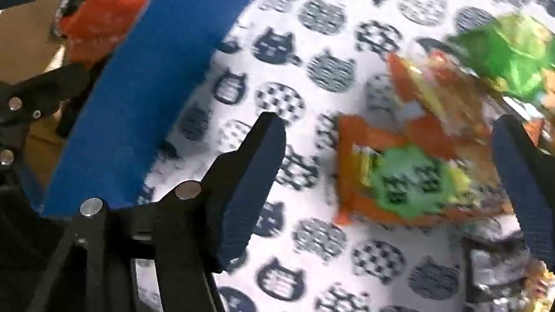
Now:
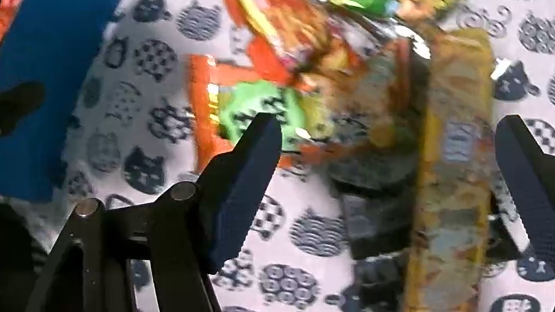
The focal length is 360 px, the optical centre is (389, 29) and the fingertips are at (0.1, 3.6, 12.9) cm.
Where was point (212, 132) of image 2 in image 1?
[357, 189]
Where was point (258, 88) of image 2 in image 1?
[411, 155]
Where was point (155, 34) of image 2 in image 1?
[283, 78]
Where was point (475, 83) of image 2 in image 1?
out of view
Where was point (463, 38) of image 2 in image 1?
out of view
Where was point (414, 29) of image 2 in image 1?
[546, 115]
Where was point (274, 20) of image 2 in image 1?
[443, 99]
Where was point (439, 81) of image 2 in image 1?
out of view
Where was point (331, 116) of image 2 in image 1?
[477, 186]
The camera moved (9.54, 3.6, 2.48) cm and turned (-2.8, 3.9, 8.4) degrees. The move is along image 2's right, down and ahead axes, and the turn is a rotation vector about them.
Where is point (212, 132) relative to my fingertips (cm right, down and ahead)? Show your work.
Same point in image 1: (357, 189)
Lens distortion: too large to triangulate
Estimated depth: about 21.3 cm
Right of the camera: about -11.8 cm
Down from the camera: about 6.9 cm
Offset = (right, down, depth) - fingertips = (-11.8, 6.9, 21.3) - (0.1, 3.6, 12.9) = (-11.9, 3.3, 8.4) cm
Between the fingers? no
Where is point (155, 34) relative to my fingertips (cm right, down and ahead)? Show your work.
Same point in image 1: (283, 78)
Lens distortion: too large to triangulate
Estimated depth: about 25.9 cm
Right of the camera: about -19.8 cm
Down from the camera: about 0.4 cm
Offset = (right, down, depth) - fingertips = (-19.8, 0.4, 25.9) - (0.1, 3.6, 12.9) = (-19.9, -3.2, 13.0) cm
Between the fingers? no
